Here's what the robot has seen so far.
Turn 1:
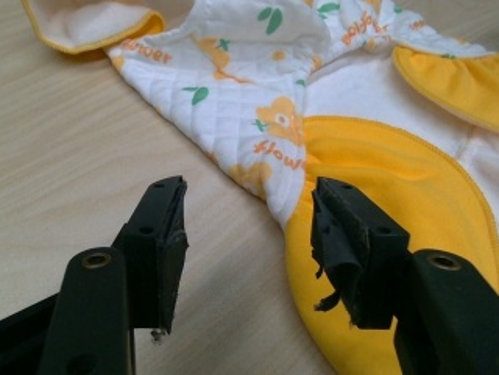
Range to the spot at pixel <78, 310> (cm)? 5.1 centimeters.
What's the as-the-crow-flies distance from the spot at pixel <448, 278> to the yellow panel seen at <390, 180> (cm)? 8.7 centimeters.
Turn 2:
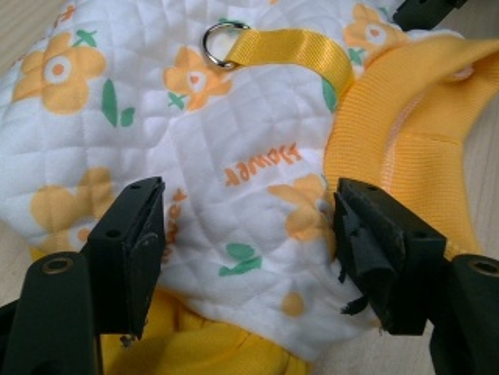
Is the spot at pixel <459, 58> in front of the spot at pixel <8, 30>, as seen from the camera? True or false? True.
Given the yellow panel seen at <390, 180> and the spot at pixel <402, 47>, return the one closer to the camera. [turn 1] The yellow panel seen at <390, 180>.
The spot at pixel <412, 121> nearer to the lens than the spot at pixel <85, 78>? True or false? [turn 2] False.
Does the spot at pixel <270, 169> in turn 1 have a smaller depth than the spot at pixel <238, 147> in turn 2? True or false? False.
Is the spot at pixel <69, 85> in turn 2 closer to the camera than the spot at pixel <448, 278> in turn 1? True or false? False.
